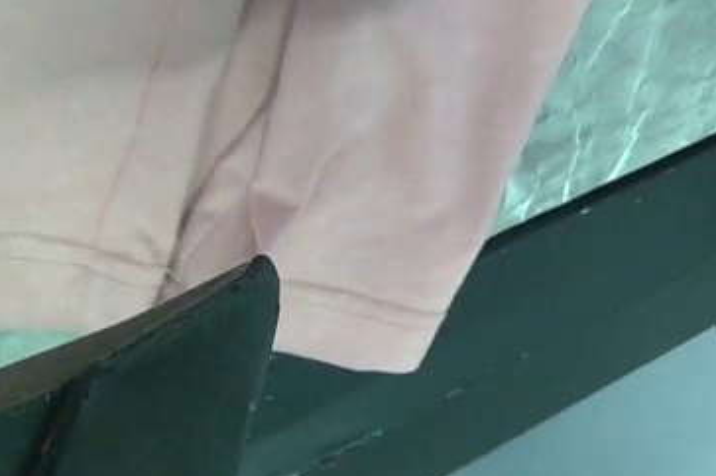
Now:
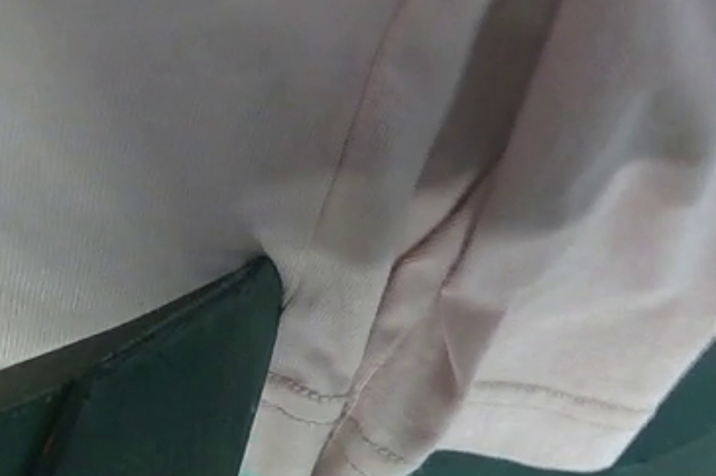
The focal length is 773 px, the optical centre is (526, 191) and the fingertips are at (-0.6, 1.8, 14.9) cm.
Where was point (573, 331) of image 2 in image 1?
[365, 238]
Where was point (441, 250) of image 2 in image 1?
[247, 152]
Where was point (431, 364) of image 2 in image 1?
[244, 243]
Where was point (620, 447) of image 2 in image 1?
[421, 349]
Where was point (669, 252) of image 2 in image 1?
[433, 169]
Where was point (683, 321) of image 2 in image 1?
[453, 233]
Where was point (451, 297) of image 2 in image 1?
[259, 190]
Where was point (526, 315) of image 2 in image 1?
[323, 221]
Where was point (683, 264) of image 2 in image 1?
[446, 181]
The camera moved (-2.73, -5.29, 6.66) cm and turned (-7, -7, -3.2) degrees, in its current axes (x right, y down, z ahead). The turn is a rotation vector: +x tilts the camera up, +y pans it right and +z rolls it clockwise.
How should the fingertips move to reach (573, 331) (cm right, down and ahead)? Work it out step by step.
Same point in image 1: (365, 238)
Lens distortion: small
With the camera's turn undone = (365, 238) rotated by (7, 7, 3.2) degrees = (462, 137)
Disparity in y = 137 - 331 = -194 px
Pixels from centre = 137 - 191 = -54 px
Depth = (focal length * move down - pixels from centre * move ahead) / disparity = (773 * (-5.29) - (-54) * 6.66) / (-194) = (-4089.17 - (-359.64)) / (-194) = -3729.53 / (-194) = 19.2 cm
Right of the camera = (x - centre x) * depth / focal length = (573 - 526) * 19.2 / 773 = 1.2 cm
Down from the camera = (y - centre y) * depth / focal length = (331 - 191) * 19.2 / 773 = 3.5 cm
Offset = (right, down, depth) - fingertips = (1.2, 3.5, 19.2) - (-0.6, 1.8, 14.9) = (1.8, 1.7, 4.3) cm
Would the fingertips close on that exact spot? no
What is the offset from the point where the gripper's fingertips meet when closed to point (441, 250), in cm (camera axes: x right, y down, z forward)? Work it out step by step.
Same point in image 1: (247, 152)
Lens distortion: small
With the camera's turn undone = (247, 152) rotated by (7, 7, 3.2) degrees = (352, 47)
Disparity in y = 47 - 250 = -203 px
Pixels from centre = 47 - 191 = -144 px
Depth = (focal length * move down - pixels from centre * move ahead) / disparity = (773 * (-5.29) - (-144) * 6.66) / (-203) = (-4089.17 - (-959.04)) / (-203) = -3130.13 / (-203) = 15.4 cm
Right of the camera = (x - centre x) * depth / focal length = (441 - 526) * 15.4 / 773 = -1.7 cm
Down from the camera = (y - centre y) * depth / focal length = (250 - 191) * 15.4 / 773 = 1.2 cm
Offset = (right, down, depth) - fingertips = (-1.7, 1.2, 15.4) - (-0.6, 1.8, 14.9) = (-1.1, -0.6, 0.5) cm
Would the fingertips close on that exact spot? maybe
